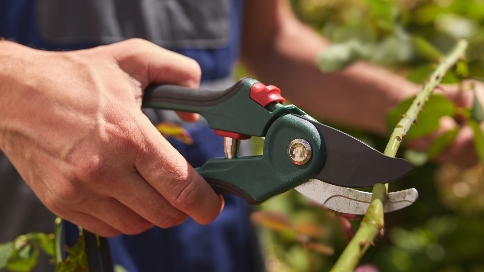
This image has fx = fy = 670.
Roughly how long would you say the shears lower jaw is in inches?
About 3 inches.
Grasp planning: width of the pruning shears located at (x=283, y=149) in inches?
About 2 inches.
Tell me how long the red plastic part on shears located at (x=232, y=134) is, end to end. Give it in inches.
About 1 inch.
